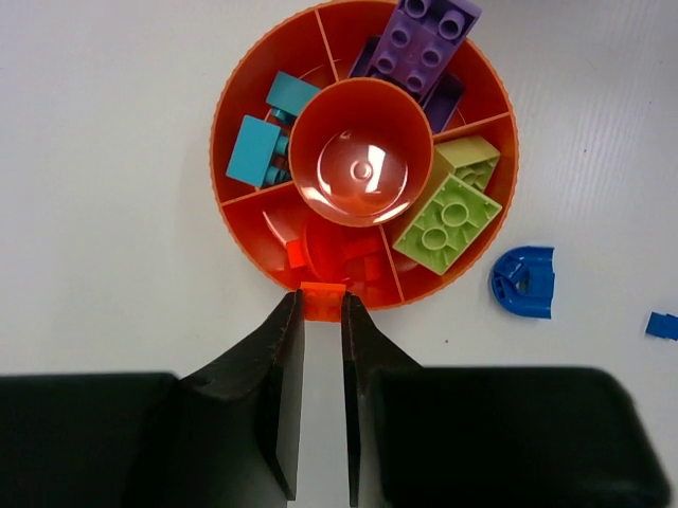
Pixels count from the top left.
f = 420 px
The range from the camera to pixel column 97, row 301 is 31.4 cm.
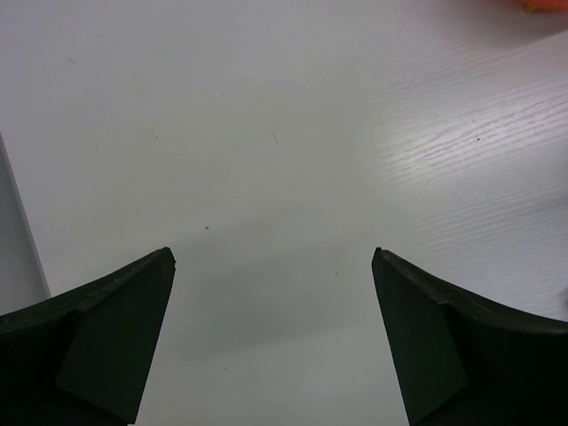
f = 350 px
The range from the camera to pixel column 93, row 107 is 35.0 cm.
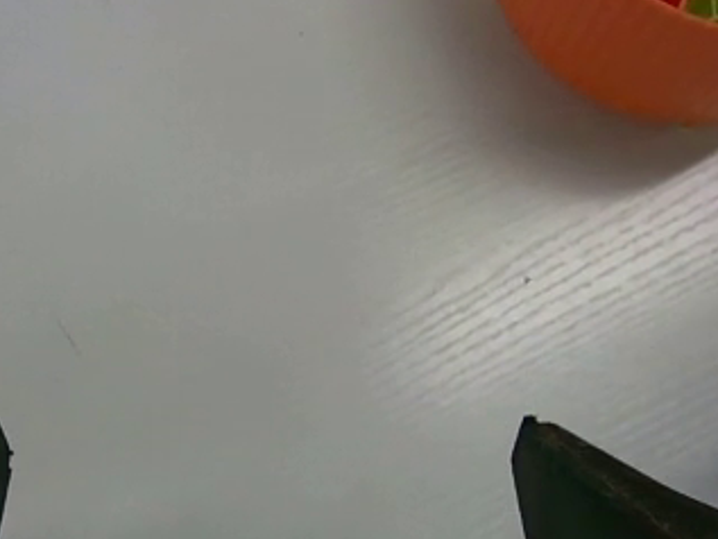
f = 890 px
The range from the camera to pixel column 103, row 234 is 33.4 cm.
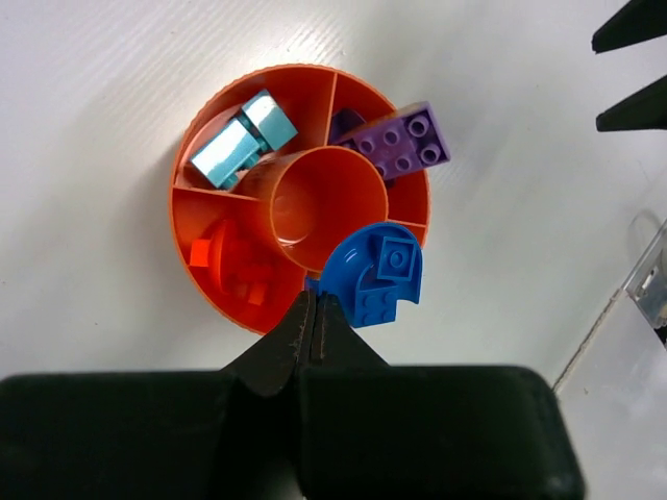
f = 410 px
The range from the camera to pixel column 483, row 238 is 38.8 cm.
